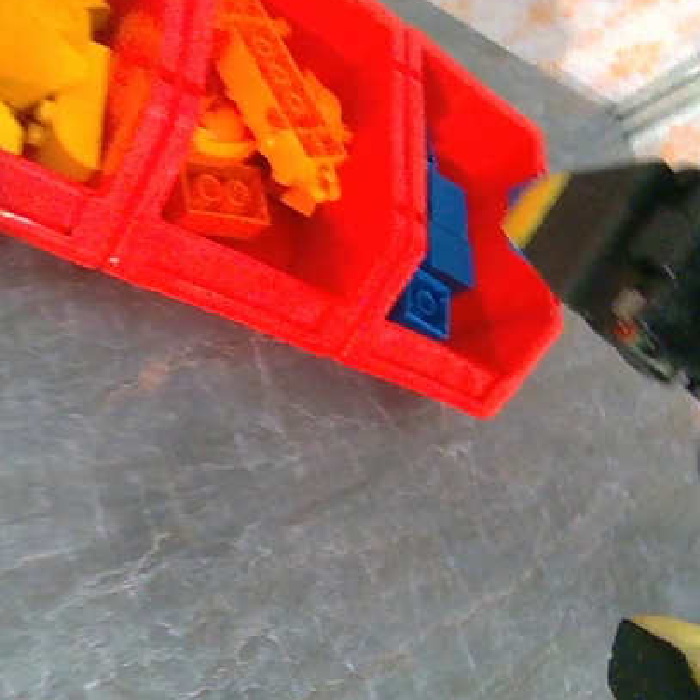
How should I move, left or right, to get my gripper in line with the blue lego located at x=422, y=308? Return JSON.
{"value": "right"}
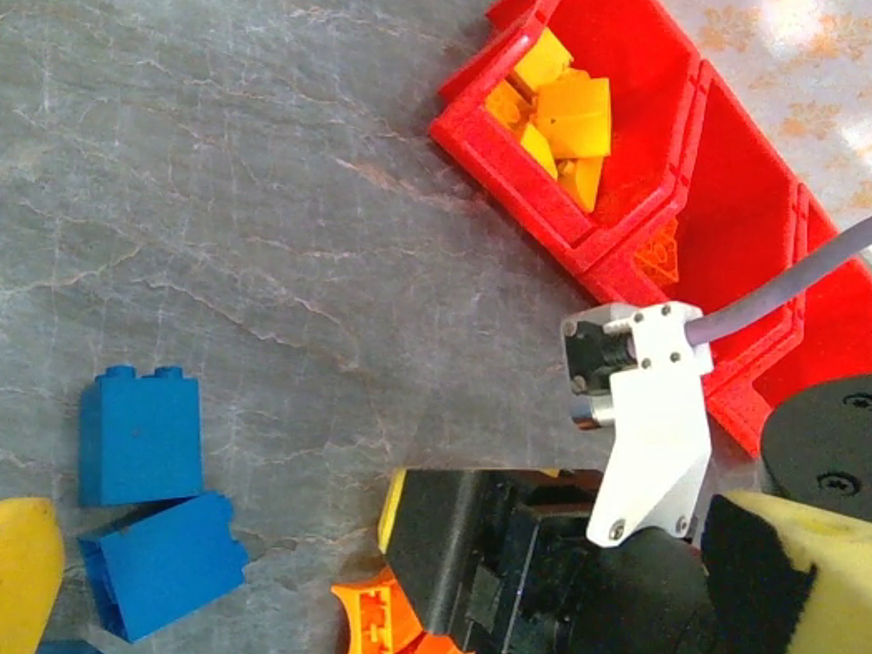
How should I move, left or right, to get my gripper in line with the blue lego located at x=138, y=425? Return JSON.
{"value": "left"}
